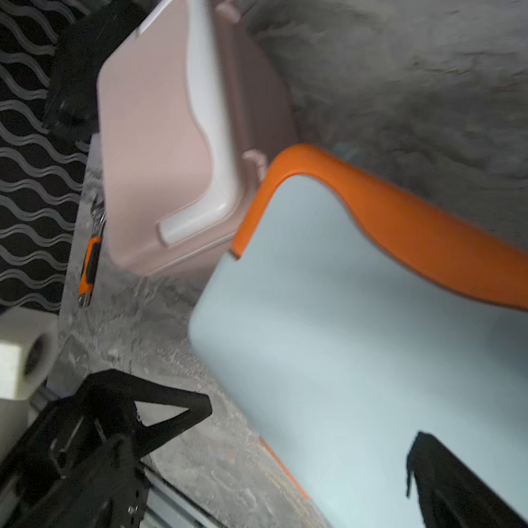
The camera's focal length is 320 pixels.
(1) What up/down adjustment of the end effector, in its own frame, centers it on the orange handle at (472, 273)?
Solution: 2.4 cm up
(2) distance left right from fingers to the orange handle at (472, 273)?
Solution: 8.9 cm right
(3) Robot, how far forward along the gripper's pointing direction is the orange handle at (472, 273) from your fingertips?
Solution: 6.8 cm
